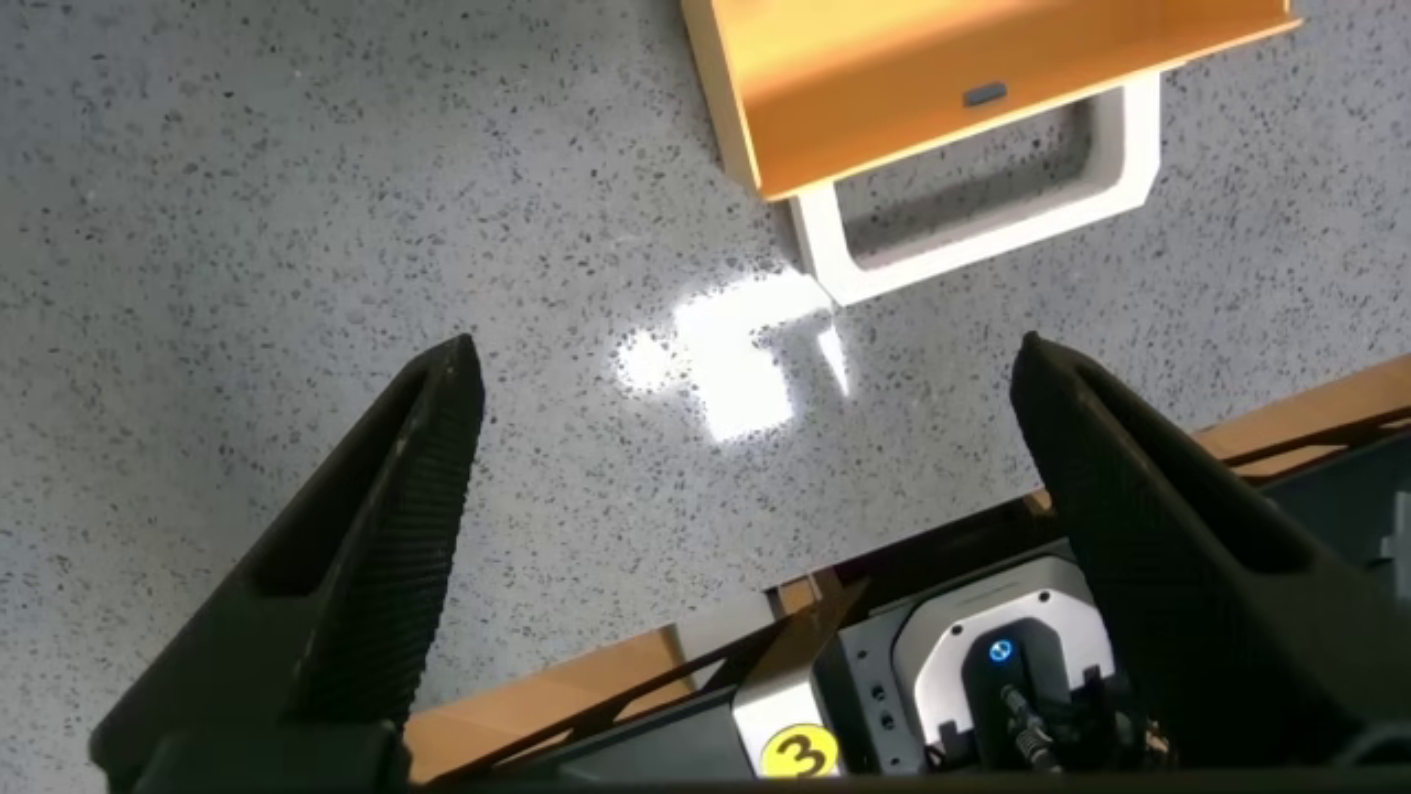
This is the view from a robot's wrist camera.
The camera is 301 millimetres above the floor.
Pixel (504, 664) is 0 millimetres above the floor.
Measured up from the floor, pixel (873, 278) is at 33 millimetres.
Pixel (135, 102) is 0 millimetres above the floor.
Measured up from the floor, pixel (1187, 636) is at 248 millimetres.
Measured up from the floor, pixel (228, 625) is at 238 millimetres.
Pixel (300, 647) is 242 millimetres above the floor.
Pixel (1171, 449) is 230 millimetres above the floor.
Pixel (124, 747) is 250 millimetres above the floor.
